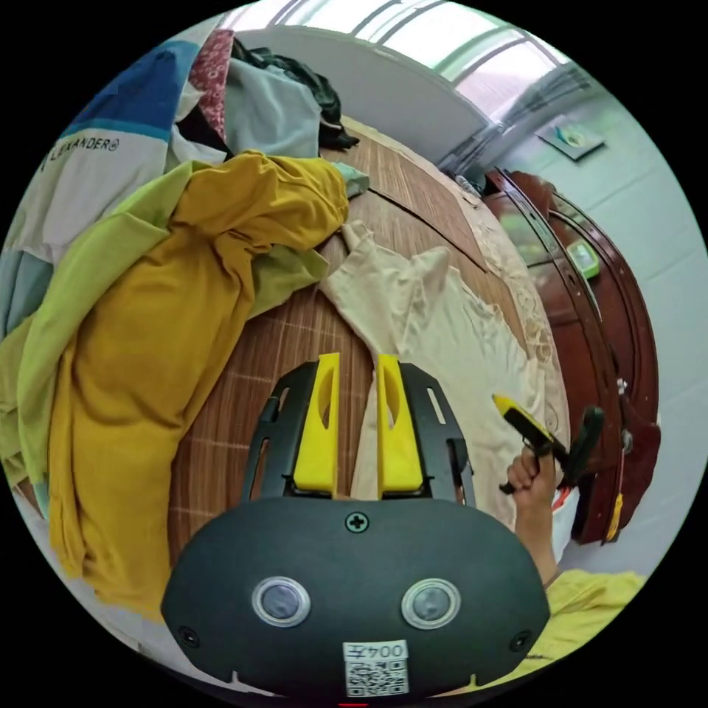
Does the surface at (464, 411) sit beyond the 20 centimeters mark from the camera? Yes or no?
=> Yes
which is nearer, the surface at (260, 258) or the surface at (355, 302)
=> The surface at (260, 258)
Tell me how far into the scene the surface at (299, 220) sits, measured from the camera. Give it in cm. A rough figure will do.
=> Approximately 23 centimeters
